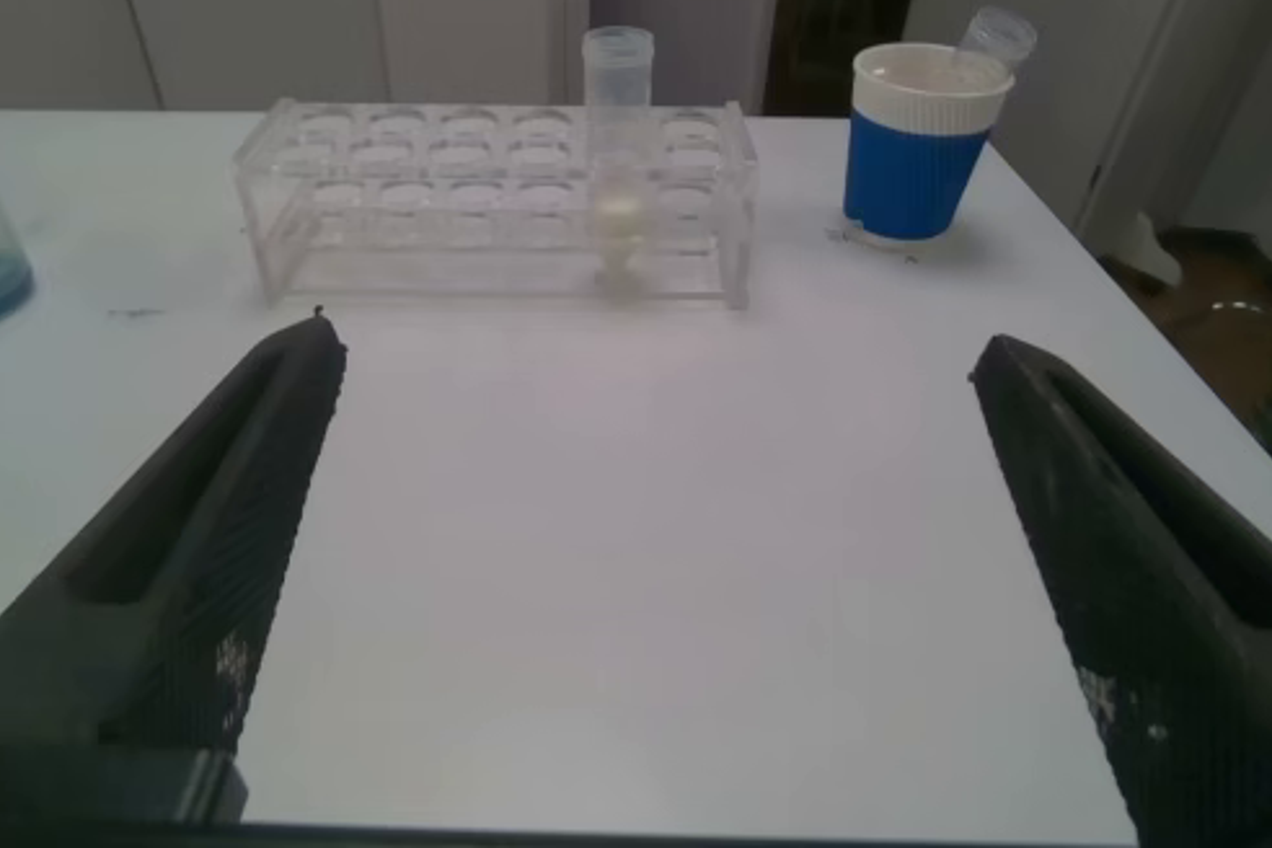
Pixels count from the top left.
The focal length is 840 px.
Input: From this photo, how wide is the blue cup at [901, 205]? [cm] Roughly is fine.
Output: 6 cm
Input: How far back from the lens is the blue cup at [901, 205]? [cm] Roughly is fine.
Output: 44 cm
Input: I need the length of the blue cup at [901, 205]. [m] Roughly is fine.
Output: 0.10 m
